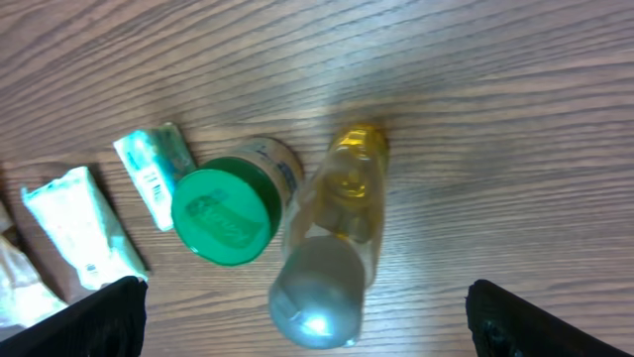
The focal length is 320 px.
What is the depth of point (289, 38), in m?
0.23
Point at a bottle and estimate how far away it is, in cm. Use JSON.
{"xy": [331, 246], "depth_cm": 11.0}
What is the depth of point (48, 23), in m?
0.27
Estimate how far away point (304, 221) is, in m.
0.13
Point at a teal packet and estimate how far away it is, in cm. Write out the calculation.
Location: (153, 152)
Edge pixels: (137, 188), (191, 159)
Size in the image = √((191 − 137)² + (188 − 159)²) = 61 px
True size ≈ 4.8 cm
Depth = focal length × true size ÷ size in the image = 320 × 4.8 ÷ 61 = 25.2 cm
